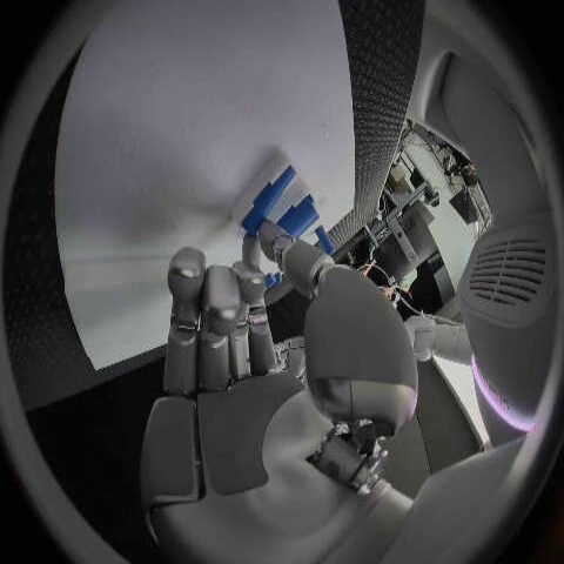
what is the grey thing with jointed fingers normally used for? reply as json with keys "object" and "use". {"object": "robot hand", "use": "grasping and handling objects"}
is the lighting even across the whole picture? no, the pale surface is fairly bright while the edges and lower left are very dark.
How far away does the point seen at <296, 216> sit from the point where this was shot (millimetres)? No need to be exact. Use a full sentence. The camera sees the point seen at <296, 216> at a depth of 136mm.
Give me the range from the camera to point <336, 120>. Answer in millimetres. No need to be exact. Use a full sentence. Seen from the camera, point <336, 120> lies at a depth of 96mm.
What distance separates point <308, 152> from the camera (millimetres)? No need to be exact. Use a full sentence. Measured from the camera, point <308, 152> is 112mm away.
depth of point <336, 242>
Answer in millimetres. No need to be exact. Use a full sentence. Measured from the camera, point <336, 242> is 538mm away.
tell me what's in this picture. a grey robot hand is reaching toward a blue and white object on a pale surface, with a robot body and a cluttered room off to the right.
